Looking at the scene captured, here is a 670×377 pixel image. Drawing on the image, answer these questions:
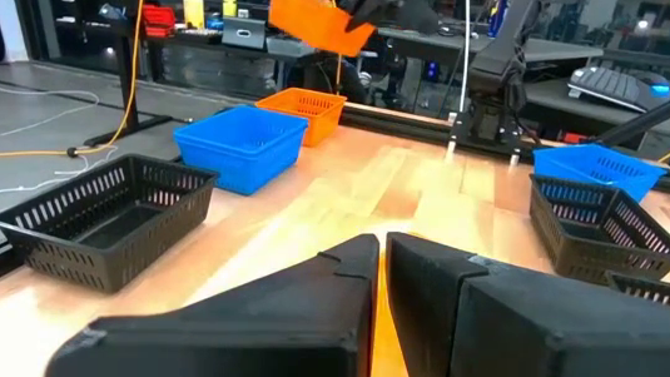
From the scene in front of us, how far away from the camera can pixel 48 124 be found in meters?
2.835

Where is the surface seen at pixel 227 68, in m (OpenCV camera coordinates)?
(-0.940, -1.050, 3.534)

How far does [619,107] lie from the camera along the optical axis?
85.9 cm

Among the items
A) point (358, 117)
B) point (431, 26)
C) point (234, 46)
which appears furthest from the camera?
point (234, 46)

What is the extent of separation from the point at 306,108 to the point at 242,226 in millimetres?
387

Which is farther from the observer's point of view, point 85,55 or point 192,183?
point 85,55

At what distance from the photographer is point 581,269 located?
402mm

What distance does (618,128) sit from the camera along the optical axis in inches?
27.57

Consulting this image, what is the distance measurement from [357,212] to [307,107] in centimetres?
34.2

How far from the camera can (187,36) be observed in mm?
2142

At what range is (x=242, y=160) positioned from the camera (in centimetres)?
48.9

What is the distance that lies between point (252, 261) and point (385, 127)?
19.15 inches

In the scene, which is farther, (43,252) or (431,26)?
(431,26)

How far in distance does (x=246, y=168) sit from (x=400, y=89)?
8.381 feet

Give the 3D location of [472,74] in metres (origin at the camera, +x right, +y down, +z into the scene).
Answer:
(0.238, -0.197, 0.692)

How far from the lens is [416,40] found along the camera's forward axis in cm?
109.4

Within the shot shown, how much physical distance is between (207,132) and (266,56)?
1.600 metres

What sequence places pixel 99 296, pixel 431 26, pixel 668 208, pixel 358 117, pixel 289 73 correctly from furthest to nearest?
pixel 289 73
pixel 358 117
pixel 668 208
pixel 431 26
pixel 99 296

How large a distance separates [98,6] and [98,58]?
1.727m

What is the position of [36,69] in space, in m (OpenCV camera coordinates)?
(-2.871, -1.147, 3.895)

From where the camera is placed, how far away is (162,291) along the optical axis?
0.346 m

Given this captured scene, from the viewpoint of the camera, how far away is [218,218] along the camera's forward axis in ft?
1.520
